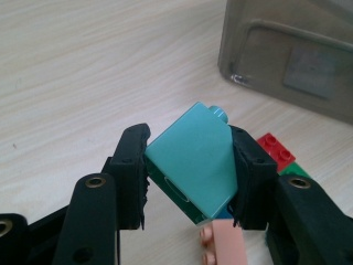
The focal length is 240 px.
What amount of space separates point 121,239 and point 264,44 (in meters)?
0.274

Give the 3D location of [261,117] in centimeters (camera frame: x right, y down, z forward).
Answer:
(8.5, -1.5, 24.8)

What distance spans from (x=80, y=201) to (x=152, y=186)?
0.147m

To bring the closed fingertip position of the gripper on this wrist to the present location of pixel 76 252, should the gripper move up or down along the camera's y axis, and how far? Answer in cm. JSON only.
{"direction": "down", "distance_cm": 1.7}

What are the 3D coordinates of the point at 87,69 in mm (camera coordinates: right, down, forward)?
(-103, -72, 271)

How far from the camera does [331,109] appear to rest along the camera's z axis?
25.6 centimetres

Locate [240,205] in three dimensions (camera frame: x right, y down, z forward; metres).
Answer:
(0.022, 0.025, 0.082)

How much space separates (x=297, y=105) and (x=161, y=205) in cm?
17.6

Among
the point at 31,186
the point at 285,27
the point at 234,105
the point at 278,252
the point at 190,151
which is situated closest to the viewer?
the point at 278,252

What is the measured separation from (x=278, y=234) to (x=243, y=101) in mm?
200

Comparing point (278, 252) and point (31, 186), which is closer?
point (278, 252)

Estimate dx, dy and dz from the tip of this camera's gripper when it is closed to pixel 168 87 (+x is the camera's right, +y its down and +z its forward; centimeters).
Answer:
(-1.3, -5.6, 14.9)

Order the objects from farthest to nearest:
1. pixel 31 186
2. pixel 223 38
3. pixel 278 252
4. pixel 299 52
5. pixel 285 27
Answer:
pixel 285 27 → pixel 299 52 → pixel 223 38 → pixel 31 186 → pixel 278 252

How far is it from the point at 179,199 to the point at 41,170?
0.169 metres

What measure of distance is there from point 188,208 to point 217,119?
37 millimetres

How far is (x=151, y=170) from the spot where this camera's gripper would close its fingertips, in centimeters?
2.6

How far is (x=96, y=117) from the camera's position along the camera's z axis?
23.9cm

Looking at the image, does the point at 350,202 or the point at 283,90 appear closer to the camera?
the point at 350,202

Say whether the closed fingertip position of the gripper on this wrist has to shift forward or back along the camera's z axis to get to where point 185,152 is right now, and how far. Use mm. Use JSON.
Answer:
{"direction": "back", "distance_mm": 22}

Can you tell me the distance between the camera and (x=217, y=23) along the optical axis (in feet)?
1.064

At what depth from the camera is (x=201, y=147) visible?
3.66 inches

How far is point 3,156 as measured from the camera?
212mm

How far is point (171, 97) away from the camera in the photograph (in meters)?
0.256

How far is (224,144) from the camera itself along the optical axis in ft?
0.309

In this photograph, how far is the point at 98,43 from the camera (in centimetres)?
29.5

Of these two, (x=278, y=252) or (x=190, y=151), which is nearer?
(x=278, y=252)

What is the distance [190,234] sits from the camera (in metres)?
0.188
